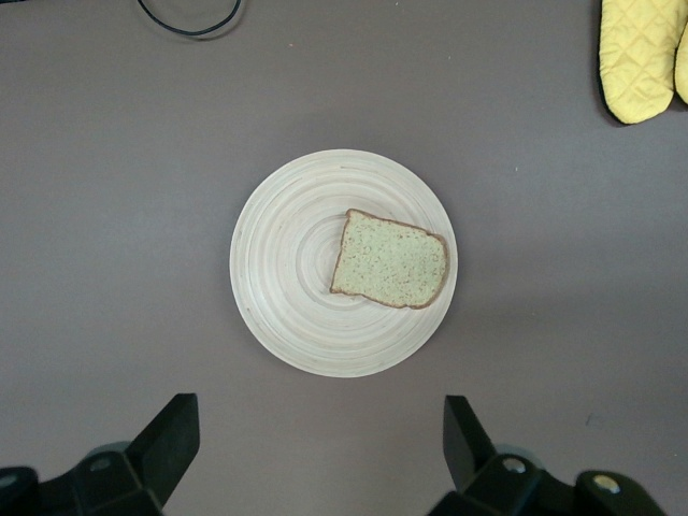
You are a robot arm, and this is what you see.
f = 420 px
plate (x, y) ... (285,269)
